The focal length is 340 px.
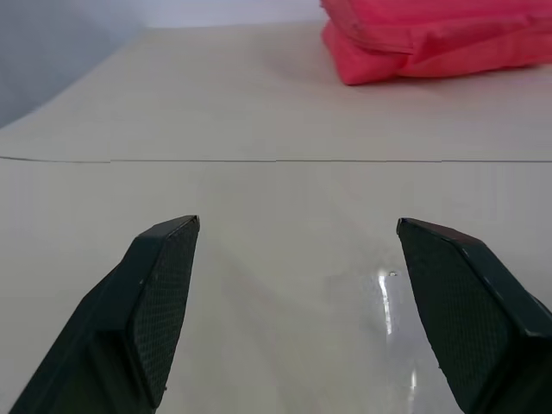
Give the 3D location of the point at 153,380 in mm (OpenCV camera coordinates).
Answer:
(-24, 34, 66)

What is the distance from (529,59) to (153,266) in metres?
0.448

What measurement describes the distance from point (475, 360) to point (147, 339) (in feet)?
0.206

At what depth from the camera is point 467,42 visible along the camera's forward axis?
1.112ft

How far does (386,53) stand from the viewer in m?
0.346

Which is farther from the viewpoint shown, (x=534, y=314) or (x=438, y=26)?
(x=438, y=26)

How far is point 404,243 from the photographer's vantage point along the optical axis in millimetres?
101

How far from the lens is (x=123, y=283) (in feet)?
0.209

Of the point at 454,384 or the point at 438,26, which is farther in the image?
the point at 438,26

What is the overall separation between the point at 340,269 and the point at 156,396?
0.444 feet

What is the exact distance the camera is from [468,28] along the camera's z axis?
0.336 meters

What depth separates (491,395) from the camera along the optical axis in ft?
0.202

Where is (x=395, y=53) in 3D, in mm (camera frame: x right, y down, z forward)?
(123, -158, 344)

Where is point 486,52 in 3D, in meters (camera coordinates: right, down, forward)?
(0.218, -0.161, 0.345)

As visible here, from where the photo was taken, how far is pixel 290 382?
0.467ft

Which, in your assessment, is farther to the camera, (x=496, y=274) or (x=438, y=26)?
(x=438, y=26)

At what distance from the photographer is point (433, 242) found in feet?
0.271

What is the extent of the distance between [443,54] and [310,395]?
349 mm

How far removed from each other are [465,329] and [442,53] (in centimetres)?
35.6

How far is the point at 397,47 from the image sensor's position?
1.118 feet
